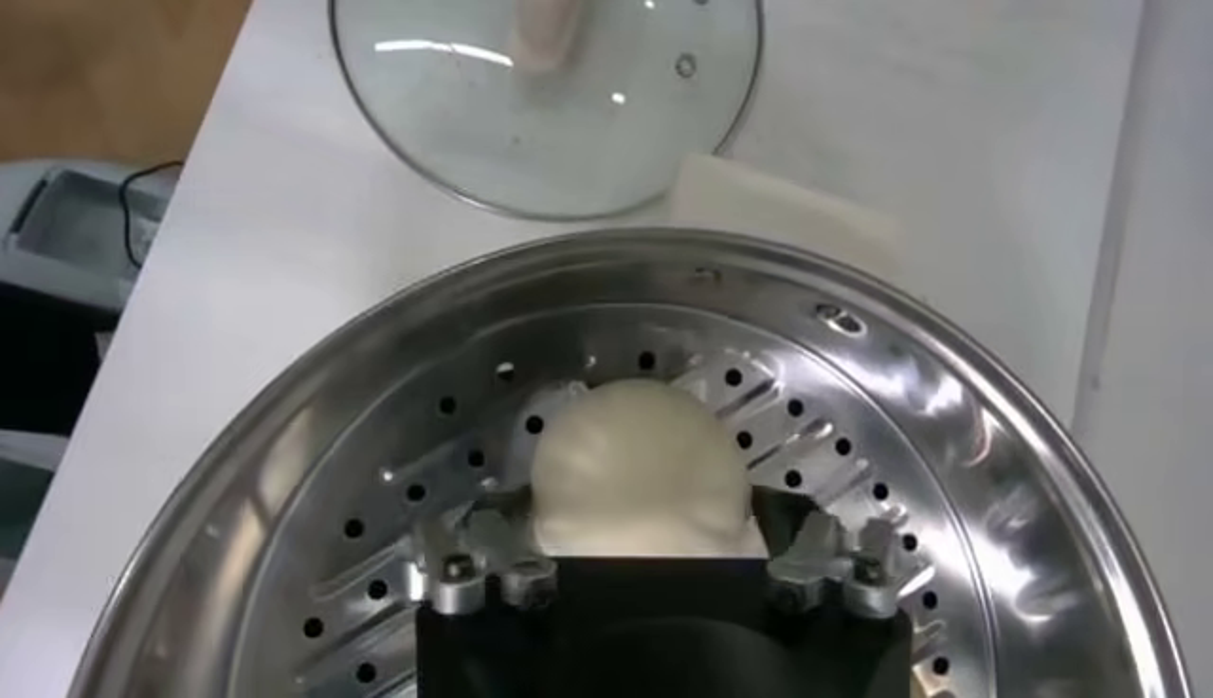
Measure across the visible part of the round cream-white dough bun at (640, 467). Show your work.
Real size ≈ 8.1 cm
Edge pixels: (533, 467), (745, 467)
Size in pixels = 745 - 533 = 212 px
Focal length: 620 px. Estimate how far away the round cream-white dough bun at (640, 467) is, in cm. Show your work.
Distance = focal length × real size / size in pixels = 620 × 8.1 / 212 = 23.7 cm
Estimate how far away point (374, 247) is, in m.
0.386
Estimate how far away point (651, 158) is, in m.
0.414
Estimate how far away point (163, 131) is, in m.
1.126
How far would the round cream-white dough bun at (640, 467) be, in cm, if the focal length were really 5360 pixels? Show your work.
Distance = focal length × real size / size in pixels = 5360 × 8.1 / 212 = 204.8 cm
